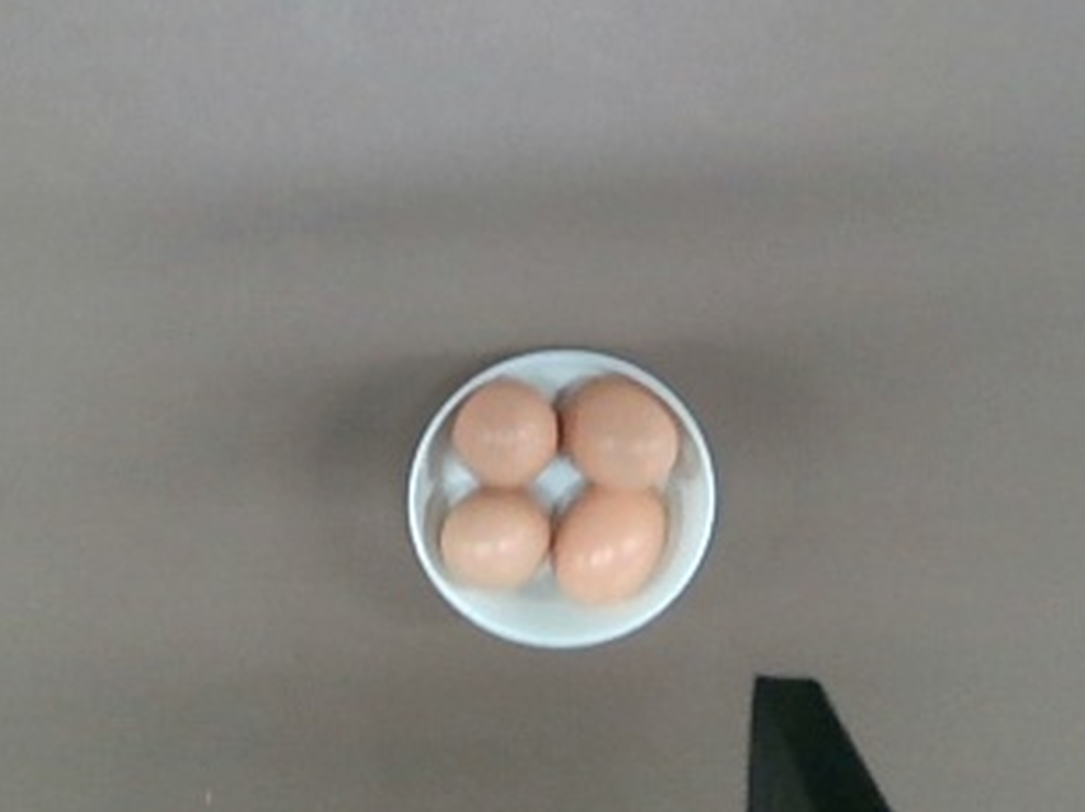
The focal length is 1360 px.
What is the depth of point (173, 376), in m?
0.571
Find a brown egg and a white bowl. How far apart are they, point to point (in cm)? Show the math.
Brown egg: at (610, 537), depth ≈ 52.8 cm
White bowl: at (533, 617), depth ≈ 54.5 cm
Difference in the image plane ≈ 4.7 cm
Depth difference = 54.5 - 52.8 = 1.7 cm
Straight-line distance = sqrt(difference in the image plane^2 + depth difference^2) = sqrt(4.7^2 + 1.7^2) = 5.0 cm
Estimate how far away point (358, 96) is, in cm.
55.5
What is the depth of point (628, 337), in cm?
56.8
